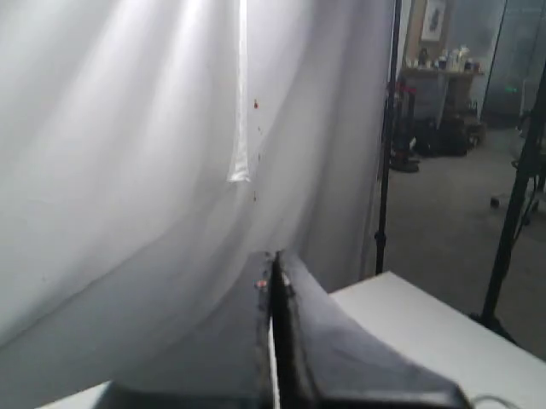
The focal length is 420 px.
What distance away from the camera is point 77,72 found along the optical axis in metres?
0.760

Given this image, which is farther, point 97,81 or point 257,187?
point 257,187

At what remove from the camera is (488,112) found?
4.259 metres

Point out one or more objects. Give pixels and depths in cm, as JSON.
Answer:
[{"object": "white curtain", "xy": [129, 170], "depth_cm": 87.3}]

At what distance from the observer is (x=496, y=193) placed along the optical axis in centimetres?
361.0

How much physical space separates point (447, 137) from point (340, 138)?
3338 millimetres

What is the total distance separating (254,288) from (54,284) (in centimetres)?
88.3

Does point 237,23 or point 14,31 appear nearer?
point 14,31

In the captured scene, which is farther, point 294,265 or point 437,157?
point 437,157

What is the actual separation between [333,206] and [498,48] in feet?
11.926

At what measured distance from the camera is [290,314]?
0.083 m

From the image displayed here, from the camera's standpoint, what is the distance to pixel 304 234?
1.279 meters

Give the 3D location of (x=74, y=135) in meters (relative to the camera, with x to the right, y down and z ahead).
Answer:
(-0.366, -0.092, 0.786)

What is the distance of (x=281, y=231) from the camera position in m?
1.197

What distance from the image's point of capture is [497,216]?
135.66 inches

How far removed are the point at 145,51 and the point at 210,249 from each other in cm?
50.1

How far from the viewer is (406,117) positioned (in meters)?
4.368

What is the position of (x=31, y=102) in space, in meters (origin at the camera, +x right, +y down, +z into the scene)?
(-0.411, -0.142, 0.726)
